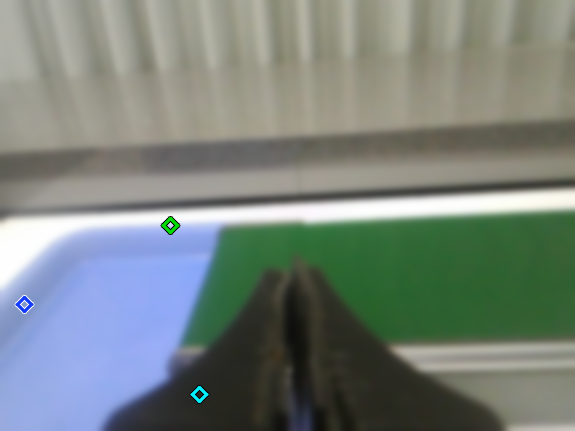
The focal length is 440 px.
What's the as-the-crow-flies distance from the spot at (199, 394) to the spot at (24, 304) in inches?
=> approx. 16.8 in
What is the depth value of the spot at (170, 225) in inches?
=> approx. 19.6 in
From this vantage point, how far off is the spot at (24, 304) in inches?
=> approx. 16.1 in
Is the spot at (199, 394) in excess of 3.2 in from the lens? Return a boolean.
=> false
